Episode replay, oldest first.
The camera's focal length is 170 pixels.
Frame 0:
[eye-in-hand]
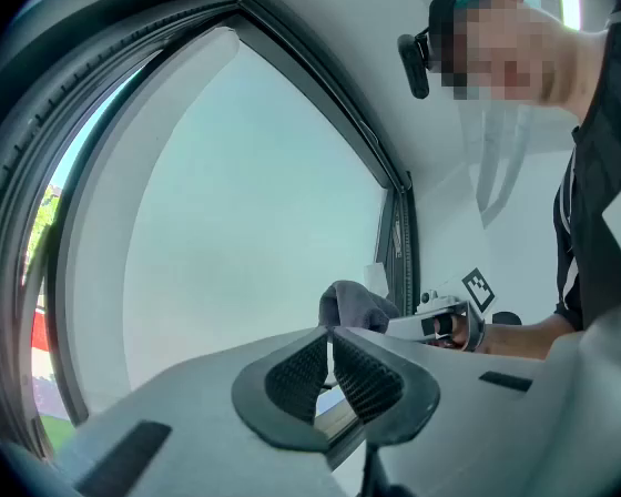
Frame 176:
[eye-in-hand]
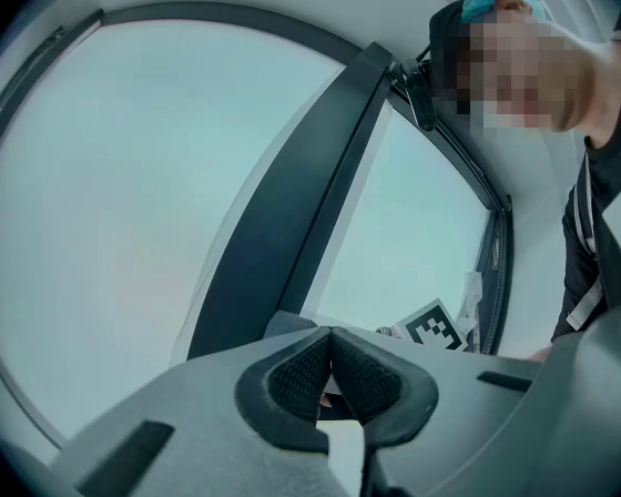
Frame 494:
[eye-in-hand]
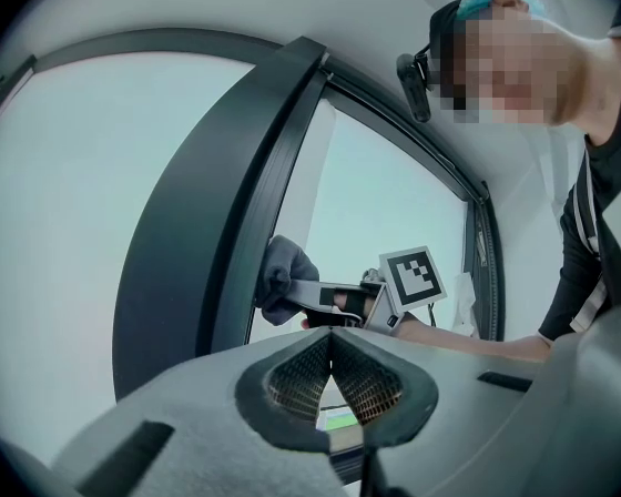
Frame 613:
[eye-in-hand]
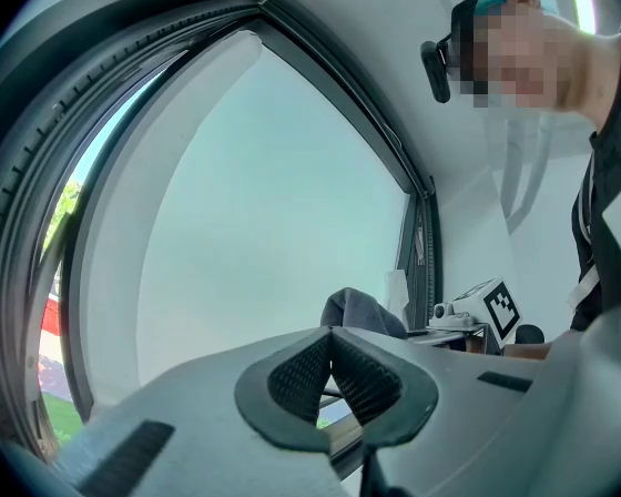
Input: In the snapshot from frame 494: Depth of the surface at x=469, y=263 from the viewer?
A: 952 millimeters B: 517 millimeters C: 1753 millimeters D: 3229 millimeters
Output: B
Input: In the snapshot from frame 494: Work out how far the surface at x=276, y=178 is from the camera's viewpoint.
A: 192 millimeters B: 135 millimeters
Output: A
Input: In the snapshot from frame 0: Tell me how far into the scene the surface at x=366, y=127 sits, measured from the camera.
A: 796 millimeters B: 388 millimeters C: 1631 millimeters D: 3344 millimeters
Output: B
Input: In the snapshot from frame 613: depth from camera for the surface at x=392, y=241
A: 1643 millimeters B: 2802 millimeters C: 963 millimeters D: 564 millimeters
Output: D
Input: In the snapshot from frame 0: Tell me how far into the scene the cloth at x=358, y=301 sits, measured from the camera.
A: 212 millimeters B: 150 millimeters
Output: B
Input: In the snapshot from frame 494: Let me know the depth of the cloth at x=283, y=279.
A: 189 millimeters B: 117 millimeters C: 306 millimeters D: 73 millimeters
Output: A
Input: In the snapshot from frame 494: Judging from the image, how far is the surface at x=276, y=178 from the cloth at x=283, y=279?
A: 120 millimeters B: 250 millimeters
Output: A
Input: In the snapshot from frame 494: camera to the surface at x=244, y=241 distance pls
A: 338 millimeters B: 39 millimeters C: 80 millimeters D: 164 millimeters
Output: D
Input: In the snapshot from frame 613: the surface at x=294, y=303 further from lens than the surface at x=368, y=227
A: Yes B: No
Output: B
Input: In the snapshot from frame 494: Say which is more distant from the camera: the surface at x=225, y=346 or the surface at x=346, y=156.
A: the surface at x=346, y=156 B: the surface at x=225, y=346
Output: A
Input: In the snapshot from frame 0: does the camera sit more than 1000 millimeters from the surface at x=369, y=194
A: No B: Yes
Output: A
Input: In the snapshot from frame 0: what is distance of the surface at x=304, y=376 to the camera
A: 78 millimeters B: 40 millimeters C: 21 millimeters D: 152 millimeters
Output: A
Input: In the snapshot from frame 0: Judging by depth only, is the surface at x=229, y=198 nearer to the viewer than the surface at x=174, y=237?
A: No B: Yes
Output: A
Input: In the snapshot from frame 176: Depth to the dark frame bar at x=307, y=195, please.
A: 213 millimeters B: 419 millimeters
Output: A
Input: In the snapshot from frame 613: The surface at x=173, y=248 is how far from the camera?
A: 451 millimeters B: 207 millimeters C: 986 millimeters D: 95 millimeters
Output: B
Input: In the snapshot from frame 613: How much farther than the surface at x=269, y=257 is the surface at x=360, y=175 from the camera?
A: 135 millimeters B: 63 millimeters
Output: A
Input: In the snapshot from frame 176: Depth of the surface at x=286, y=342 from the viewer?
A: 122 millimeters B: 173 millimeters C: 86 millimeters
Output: C
